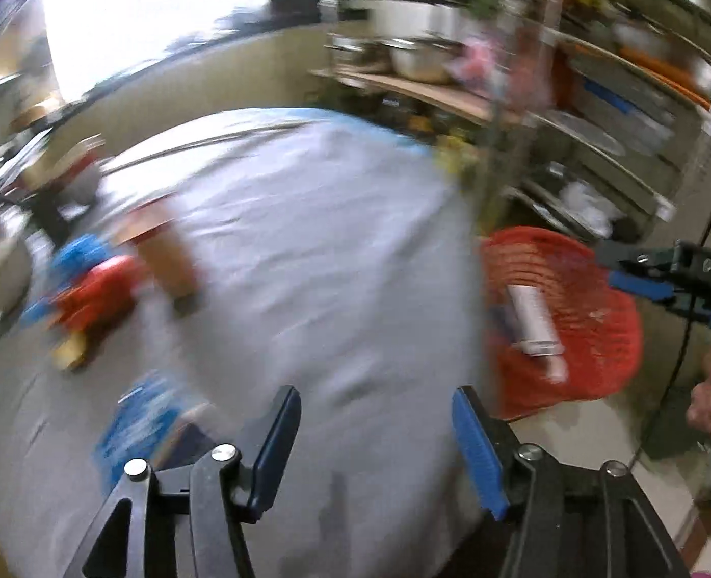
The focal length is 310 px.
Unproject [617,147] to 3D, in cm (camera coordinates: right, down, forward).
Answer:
(51.1, -29.8, 40.8)

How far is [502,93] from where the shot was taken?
460 millimetres

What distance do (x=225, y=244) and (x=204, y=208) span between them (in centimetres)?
8.8

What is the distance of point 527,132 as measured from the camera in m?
0.500

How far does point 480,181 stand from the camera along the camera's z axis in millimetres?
622

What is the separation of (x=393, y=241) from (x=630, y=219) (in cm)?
62.8

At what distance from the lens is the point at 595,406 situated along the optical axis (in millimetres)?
708

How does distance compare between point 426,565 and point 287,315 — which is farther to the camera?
point 287,315

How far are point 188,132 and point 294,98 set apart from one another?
110.5 cm

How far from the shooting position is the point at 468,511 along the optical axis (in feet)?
0.564

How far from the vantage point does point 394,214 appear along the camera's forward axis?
30.3cm

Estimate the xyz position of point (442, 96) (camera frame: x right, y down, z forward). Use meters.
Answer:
(0.199, -0.465, 0.627)

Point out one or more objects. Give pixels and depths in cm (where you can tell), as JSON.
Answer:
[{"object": "medicine box", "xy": [533, 318], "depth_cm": 35.7}, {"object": "table litter", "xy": [94, 303]}, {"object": "red basket", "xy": [603, 329], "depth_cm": 32.5}, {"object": "grey-clothed table", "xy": [298, 267], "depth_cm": 27.2}]

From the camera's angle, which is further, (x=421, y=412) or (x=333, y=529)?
(x=421, y=412)

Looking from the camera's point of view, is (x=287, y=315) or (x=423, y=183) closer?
(x=287, y=315)

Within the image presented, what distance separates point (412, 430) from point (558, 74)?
2.770ft

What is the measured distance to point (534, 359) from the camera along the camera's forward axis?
337 millimetres

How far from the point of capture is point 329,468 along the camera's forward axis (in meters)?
0.169
